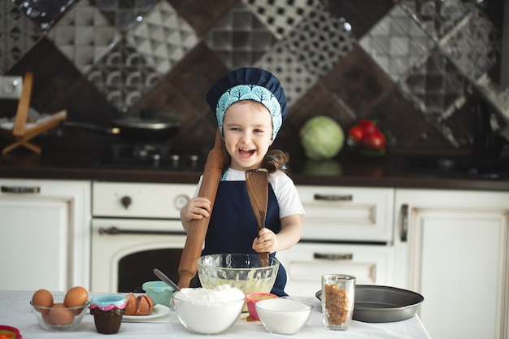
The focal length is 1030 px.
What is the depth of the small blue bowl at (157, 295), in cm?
225.9
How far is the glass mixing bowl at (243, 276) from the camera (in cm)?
219.8
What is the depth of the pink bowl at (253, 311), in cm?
214.4
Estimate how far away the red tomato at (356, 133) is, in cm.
421.5
